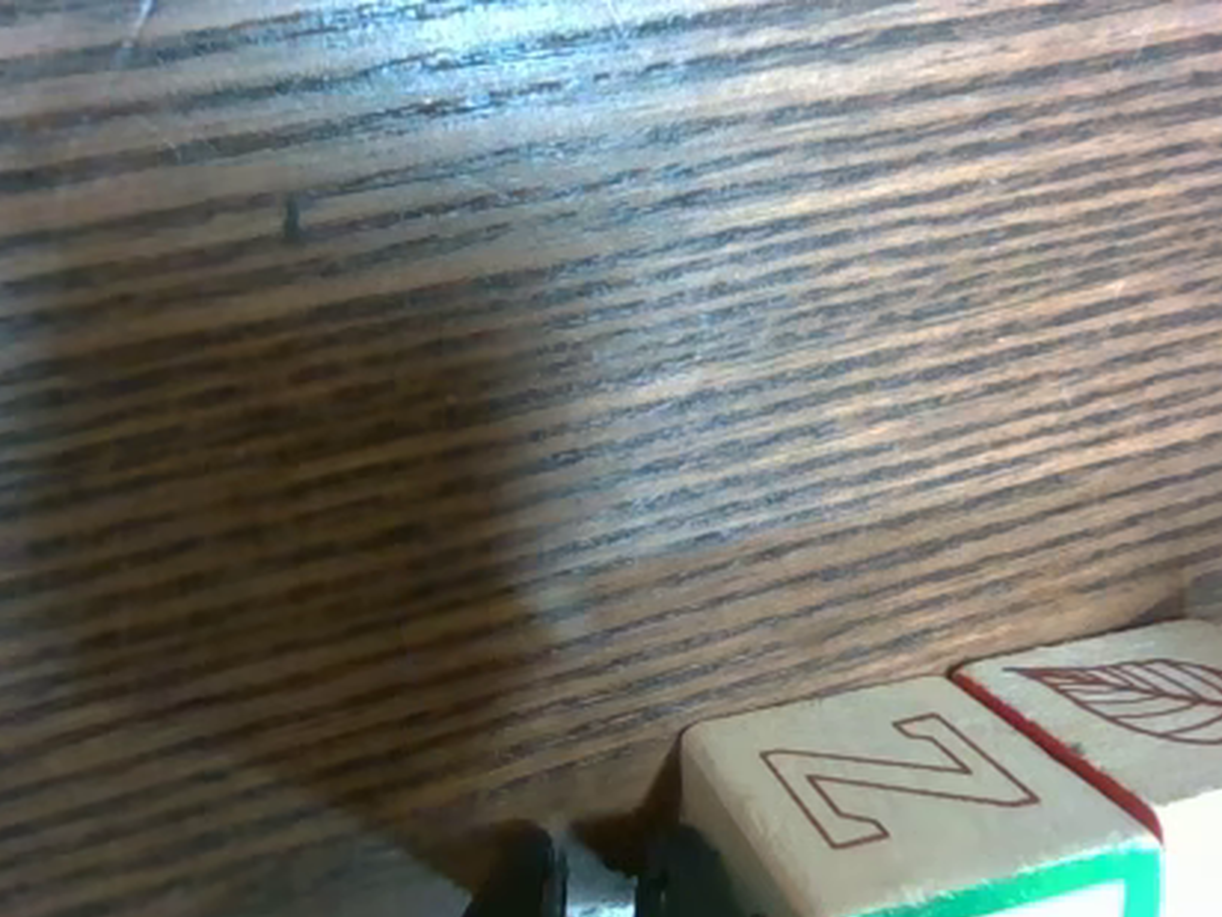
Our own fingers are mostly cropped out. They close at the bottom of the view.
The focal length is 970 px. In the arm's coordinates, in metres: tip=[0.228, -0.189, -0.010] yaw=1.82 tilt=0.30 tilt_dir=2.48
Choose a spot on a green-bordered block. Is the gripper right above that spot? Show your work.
Green-bordered block: at (944, 871)
Going straight down, the gripper lands at: (575, 864)
Error right in the picture ≈ 0.022 m
Error up in the picture ≈ 0.015 m
Picture right, in the arm's axes = (cos(yaw), sin(yaw)) = (cos(1.82), sin(1.82)) = (-0.247, 0.969)
Picture up, in the arm's axes = (-sin(yaw), cos(yaw)) = (-0.969, -0.247)
Move = error right × picture right + error up × picture up = 0.022 × (-0.247, 0.969) + 0.015 × (-0.969, -0.247) = (-0.020, 0.018) m
Target = tip + move = (0.228, -0.189) + (-0.020, 0.018) = (0.208, -0.171) m
Distance to move = √((-0.020)² + 0.018²) = 0.027 m
Lined up (within 0.02 m)? 0.027 ≥ 0.02, so no
